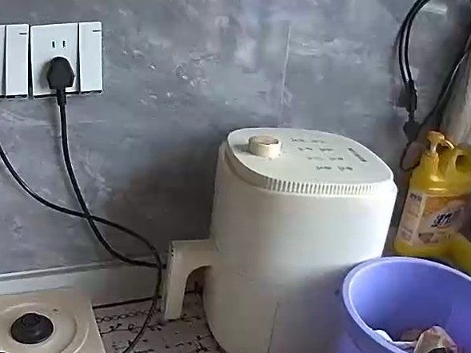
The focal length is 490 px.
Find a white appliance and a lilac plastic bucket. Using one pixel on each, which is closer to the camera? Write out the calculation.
White appliance: pixel (305, 202), depth ≈ 49.6 cm
Lilac plastic bucket: pixel (393, 296), depth ≈ 56.0 cm
Depths: 49.6 < 56.0
Answer: white appliance
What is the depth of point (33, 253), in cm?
64.9
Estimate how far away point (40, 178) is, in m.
0.604
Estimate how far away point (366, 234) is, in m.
0.535
